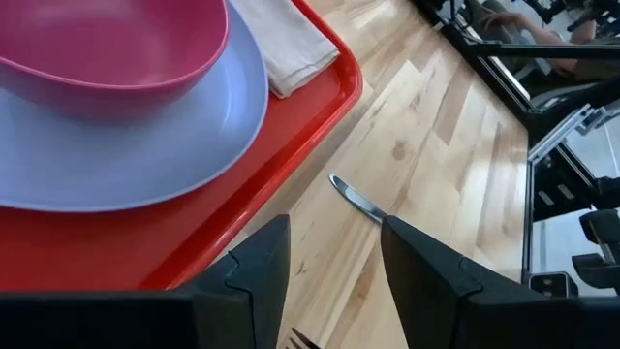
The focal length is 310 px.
range to the white napkin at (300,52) from gripper tips - 30.2 cm
the tray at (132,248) horizontal side vs hand - left
remaining stroke from the fingertips to the tray - 7.6 cm
wrist-cam vertical offset from the gripper's centerline to the tray - 5.7 cm down
